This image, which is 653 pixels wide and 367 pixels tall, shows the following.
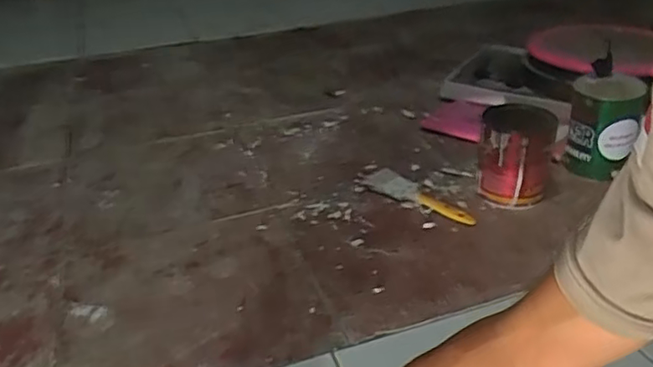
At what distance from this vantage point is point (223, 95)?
1.265m

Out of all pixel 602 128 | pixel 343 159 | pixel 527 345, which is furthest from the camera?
pixel 343 159

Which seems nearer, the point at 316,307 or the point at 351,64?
the point at 316,307

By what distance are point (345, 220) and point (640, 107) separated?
45.1cm

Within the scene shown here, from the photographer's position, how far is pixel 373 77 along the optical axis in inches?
52.48

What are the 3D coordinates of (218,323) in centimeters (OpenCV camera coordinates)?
(-12.5, 16.2, 68.2)

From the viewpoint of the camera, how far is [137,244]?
2.691 feet

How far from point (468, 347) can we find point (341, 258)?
38.7 centimetres

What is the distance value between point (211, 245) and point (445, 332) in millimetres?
336

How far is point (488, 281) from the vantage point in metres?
0.718

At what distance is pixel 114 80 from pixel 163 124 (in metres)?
0.248

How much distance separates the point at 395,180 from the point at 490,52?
518 millimetres

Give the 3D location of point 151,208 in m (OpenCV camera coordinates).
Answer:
(-0.268, 0.038, 0.897)

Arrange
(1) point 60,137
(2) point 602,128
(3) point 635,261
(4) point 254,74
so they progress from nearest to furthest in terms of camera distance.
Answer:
1. (3) point 635,261
2. (2) point 602,128
3. (1) point 60,137
4. (4) point 254,74

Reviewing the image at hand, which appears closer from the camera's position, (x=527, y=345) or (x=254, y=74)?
(x=527, y=345)

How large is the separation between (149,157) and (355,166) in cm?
37.0

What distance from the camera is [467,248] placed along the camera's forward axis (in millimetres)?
776

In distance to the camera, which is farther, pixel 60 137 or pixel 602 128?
pixel 60 137

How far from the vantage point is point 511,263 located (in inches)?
29.11

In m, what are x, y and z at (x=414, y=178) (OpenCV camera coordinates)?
(0.141, -0.009, 0.936)

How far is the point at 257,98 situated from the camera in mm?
1231

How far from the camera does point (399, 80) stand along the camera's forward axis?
1.325 metres

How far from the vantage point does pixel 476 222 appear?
0.830 metres
